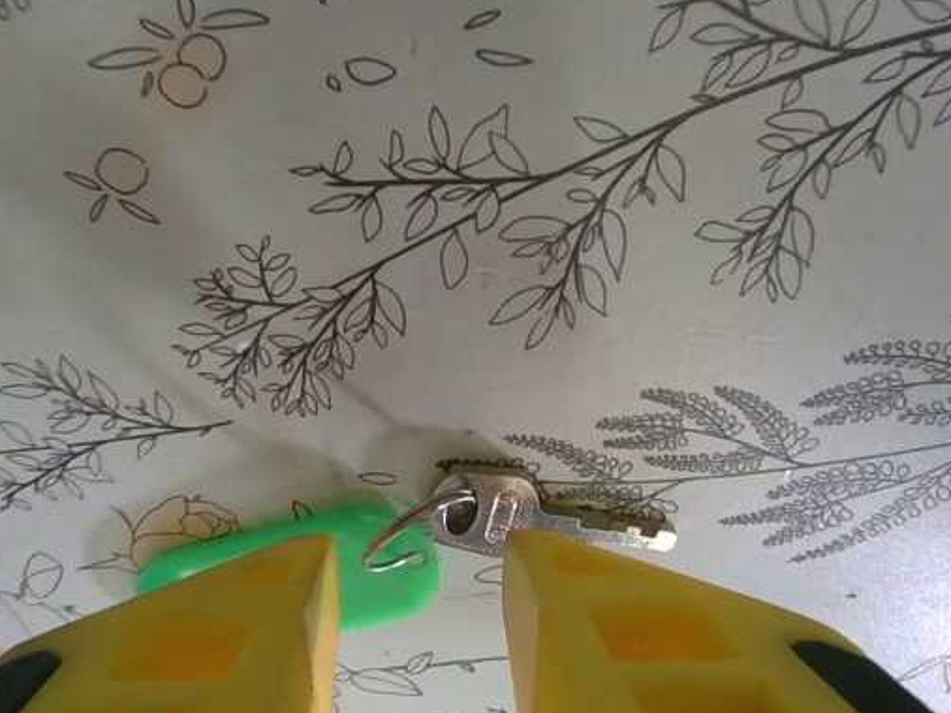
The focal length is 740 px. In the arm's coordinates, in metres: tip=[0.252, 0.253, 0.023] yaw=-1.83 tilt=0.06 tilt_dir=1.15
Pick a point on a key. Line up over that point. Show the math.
Key: at (506, 505)
Going straight down, the gripper lands at: (426, 509)
Error right in the image: about 0.011 m
Error up in the image: about 0.001 m
Image right, in the arm's axes = (cos(yaw), sin(yaw)) = (cos(-1.83), sin(-1.83)) = (-0.256, -0.967)
Image up, in the arm's axes = (-sin(yaw), cos(yaw)) = (0.967, -0.256)
Move = error right * image right + error up * image up = 0.011 * (-0.256, -0.967) + 0.001 * (0.967, -0.256) = (-0.002, -0.011) m
Target = tip + move = (0.252, 0.253) + (-0.002, -0.011) = (0.250, 0.242) m
Distance to move = sqrt((-0.002)^2 + (-0.011)^2) = 0.011 m
Lined up to begin with (within 0.02 m)? 0.011 < 0.02, so yes
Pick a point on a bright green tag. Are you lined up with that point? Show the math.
Bright green tag: at (389, 595)
Going straight down, the gripper lands at: (426, 509)
Error right in the image: about -0.006 m
Error up in the image: about -0.016 m
Image right, in the arm's axes = (cos(yaw), sin(yaw)) = (cos(-1.83), sin(-1.83)) = (-0.256, -0.967)
Image up, in the arm's axes = (-sin(yaw), cos(yaw)) = (0.967, -0.256)
Move = error right * image right + error up * image up = -0.006 * (-0.256, -0.967) + (-0.016) * (0.967, -0.256) = (-0.014, 0.010) m
Target = tip + move = (0.252, 0.253) + (-0.014, 0.010) = (0.238, 0.263) m
Distance to move = sqrt((-0.014)^2 + 0.010^2) = 0.017 m
Lined up (within 0.02 m)? 0.017 < 0.02, so yes
